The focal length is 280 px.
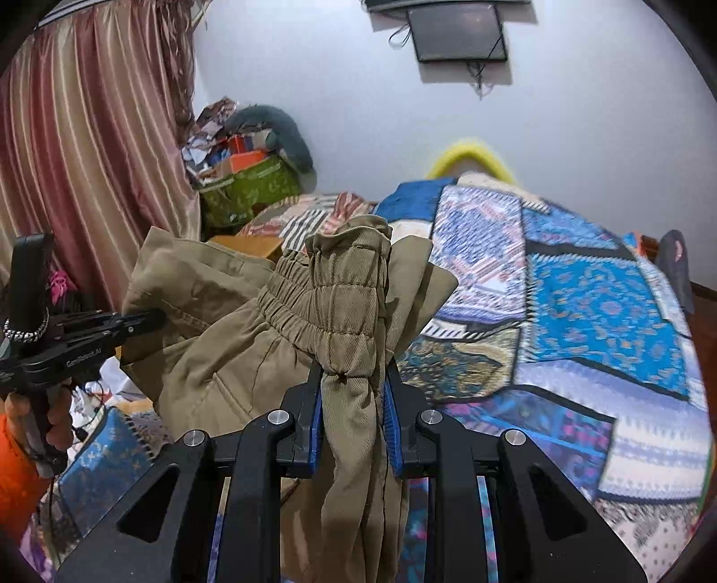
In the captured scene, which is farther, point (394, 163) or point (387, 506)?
point (394, 163)

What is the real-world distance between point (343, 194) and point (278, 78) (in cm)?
106.8

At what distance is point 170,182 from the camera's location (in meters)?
1.292

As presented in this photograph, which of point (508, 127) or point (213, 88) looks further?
point (213, 88)

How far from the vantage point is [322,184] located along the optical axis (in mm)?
1573

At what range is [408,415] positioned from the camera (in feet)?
0.264

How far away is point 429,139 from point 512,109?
446 millimetres

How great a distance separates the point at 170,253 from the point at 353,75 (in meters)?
1.373

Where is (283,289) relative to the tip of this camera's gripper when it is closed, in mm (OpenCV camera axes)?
(-44, -42, 44)

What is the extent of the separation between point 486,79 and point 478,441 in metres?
1.355

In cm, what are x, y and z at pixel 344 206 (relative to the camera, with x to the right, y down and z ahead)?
(-1.9, -29.7, 86.5)

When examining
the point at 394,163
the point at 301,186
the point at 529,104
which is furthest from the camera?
the point at 301,186

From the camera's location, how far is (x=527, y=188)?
1.047 meters

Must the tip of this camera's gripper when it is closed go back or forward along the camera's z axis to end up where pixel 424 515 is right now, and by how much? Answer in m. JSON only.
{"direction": "forward", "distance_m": 0.021}

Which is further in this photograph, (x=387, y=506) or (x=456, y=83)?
(x=456, y=83)

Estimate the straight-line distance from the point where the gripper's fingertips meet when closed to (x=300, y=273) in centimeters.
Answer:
7.3

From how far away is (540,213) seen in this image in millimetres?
440

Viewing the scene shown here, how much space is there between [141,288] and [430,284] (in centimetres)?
23.6

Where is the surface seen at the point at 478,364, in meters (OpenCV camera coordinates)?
(0.128, 0.066, 0.249)

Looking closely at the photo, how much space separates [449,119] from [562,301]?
1123 millimetres

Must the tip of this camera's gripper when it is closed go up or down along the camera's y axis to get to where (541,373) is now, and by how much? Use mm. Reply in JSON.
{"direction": "down", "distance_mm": 27}

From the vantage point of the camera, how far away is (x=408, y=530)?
0.474ft

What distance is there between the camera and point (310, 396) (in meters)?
0.091

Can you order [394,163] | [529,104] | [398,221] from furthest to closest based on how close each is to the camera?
[394,163]
[529,104]
[398,221]

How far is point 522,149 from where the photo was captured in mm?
943

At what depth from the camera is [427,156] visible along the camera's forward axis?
119.9 cm

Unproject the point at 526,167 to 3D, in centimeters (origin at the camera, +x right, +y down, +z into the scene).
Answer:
(81.6, -60.7, 98.4)
